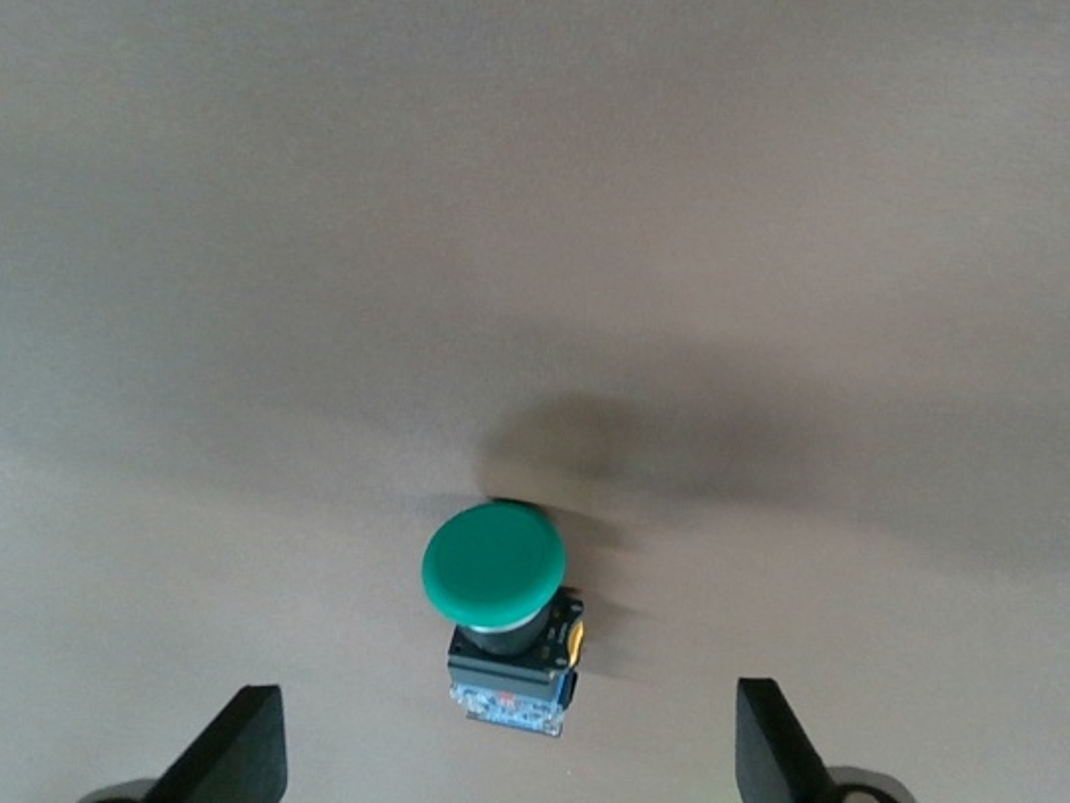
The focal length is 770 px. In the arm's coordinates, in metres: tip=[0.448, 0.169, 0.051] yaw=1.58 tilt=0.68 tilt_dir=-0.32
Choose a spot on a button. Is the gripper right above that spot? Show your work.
Button: pixel (498, 589)
Spot straight below the gripper: (580, 491)
Error right in the image ≈ -0.015 m
Error up in the image ≈ -0.012 m
Image right, in the arm's axes = (cos(yaw), sin(yaw)) = (cos(1.58), sin(1.58)) = (-0.009, 1.000)
Image up, in the arm's axes = (-sin(yaw), cos(yaw)) = (-1.000, -0.009)
Move = error right × image right + error up × image up = -0.015 × (-0.009, 1.000) + (-0.012) × (-1.000, -0.009) = (0.012, -0.015) m
Target = tip + move = (0.448, 0.169) + (0.012, -0.015) = (0.460, 0.154) m
Length of the move = √(0.012² + (-0.015)²) = 0.019 m
Lined up (within 0.02 m)? 0.019 < 0.02, so yes
